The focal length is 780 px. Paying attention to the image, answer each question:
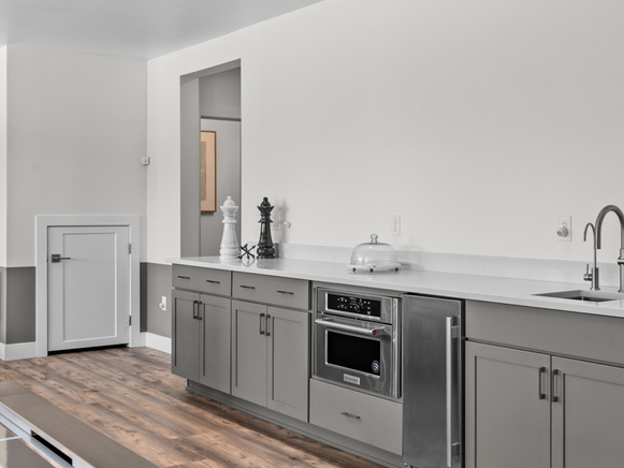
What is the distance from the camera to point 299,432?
14.2 ft

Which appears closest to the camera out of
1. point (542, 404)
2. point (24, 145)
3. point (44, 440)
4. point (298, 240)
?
point (44, 440)

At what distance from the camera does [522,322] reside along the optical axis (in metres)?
2.93

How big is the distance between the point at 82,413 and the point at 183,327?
86 cm

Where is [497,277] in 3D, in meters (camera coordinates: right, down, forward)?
(0.89, 0.21, 3.70)

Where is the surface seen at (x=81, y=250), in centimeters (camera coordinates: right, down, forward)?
(-195, 14, 678)

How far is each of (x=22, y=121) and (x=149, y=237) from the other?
56.1 inches

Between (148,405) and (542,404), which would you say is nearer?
(542,404)

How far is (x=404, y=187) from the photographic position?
4299 mm

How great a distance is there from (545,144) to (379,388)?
1.37 metres

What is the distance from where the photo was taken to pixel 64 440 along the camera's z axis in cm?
146

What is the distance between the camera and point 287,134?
17.2 feet

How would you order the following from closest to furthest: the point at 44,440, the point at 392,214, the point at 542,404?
the point at 44,440, the point at 542,404, the point at 392,214

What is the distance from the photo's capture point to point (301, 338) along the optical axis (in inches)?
165

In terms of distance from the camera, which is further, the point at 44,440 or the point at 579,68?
the point at 579,68

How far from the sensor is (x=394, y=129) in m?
4.36

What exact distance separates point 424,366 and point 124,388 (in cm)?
277

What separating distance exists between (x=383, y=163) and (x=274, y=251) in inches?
47.8

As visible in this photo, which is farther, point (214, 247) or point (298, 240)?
point (214, 247)

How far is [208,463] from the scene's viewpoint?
12.6 ft

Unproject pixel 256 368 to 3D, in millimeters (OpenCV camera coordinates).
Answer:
(-317, 776, 4561)

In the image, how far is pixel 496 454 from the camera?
306cm

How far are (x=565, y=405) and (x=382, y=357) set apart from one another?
1.03 metres
